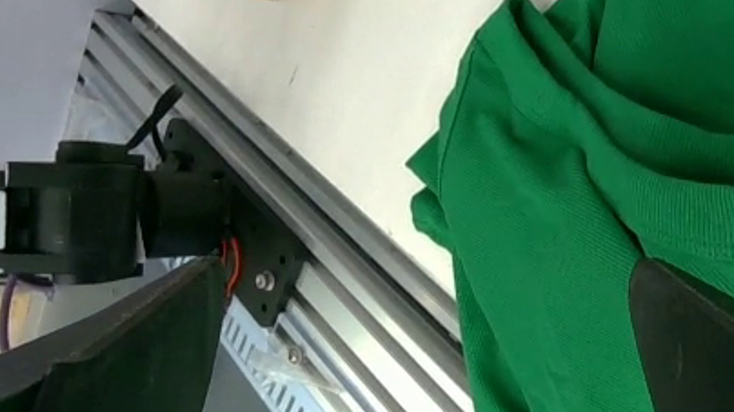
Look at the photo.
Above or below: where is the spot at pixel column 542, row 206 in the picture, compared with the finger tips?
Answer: Above
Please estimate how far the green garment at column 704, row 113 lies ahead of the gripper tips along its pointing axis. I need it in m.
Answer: 0.125 m
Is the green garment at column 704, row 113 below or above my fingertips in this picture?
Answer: Above
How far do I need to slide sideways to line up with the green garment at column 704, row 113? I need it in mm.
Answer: Right by 111 mm
